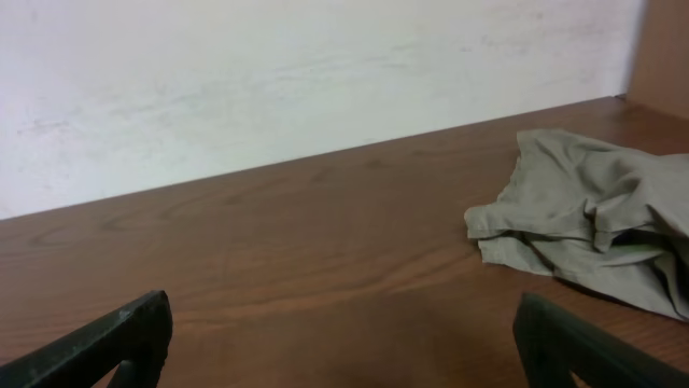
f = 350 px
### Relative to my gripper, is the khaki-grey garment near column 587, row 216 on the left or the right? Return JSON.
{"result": "right"}

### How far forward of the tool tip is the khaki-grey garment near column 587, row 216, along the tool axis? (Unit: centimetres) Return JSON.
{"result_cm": 16.7}

